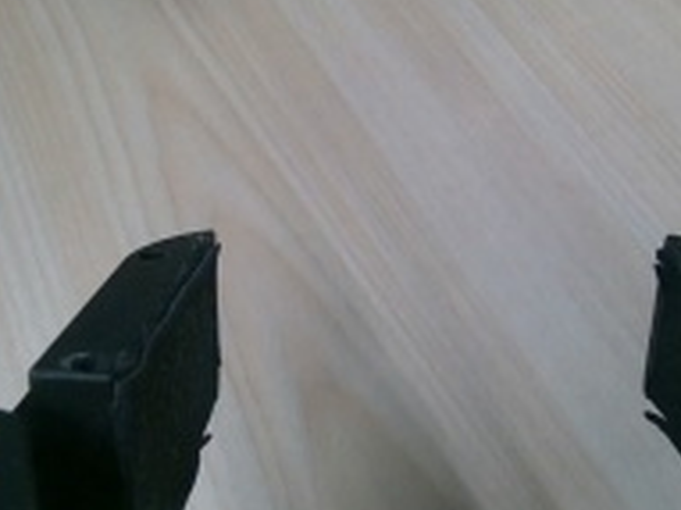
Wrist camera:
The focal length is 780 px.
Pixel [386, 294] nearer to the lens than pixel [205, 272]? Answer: no
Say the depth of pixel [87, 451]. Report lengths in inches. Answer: It's 2.7 inches away.
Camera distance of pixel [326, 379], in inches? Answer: The depth is 5.9 inches.
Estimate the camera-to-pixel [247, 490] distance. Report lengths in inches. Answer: I'd estimate 5.7 inches.
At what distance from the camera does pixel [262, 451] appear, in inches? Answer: Around 5.8 inches.
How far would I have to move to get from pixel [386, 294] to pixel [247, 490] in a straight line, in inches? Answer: Approximately 1.8 inches.
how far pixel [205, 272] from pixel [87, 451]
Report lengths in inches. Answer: Close to 1.1 inches.
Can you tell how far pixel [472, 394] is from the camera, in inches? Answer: 5.8 inches or so.
